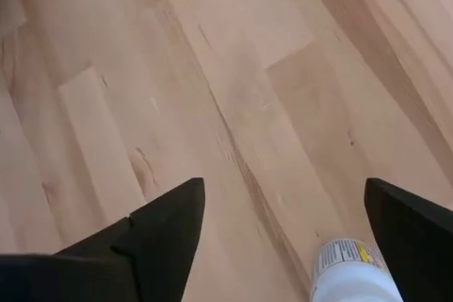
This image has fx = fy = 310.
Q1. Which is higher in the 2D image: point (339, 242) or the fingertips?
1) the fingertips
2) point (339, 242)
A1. 1

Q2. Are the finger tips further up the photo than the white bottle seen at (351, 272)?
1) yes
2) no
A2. 1

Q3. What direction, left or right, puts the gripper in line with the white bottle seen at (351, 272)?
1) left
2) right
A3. 2

